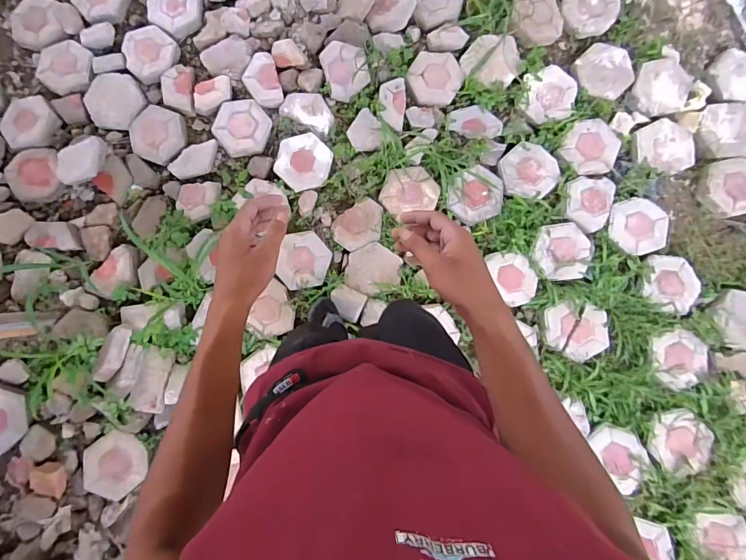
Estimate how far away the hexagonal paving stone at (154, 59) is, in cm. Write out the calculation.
Opposite edges: (126, 33), (167, 71)
True size ~ 21.4 cm
Size in the image = sqrt((167 - 126)**2 + (71 - 33)**2) = 56 px
Focal length ~ 410 px
Depth = focal length * true size / size in the image = 410 * 21.4 / 56 = 156.7 cm
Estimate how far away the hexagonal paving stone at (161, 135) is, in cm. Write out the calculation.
Opposite edges: (157, 105), (158, 165)
True size ~ 22.1 cm
Size in the image = sqrt((158 - 157)**2 + (165 - 105)**2) = 60 px
Depth = focal length * true size / size in the image = 410 * 22.1 / 60 = 151.0 cm
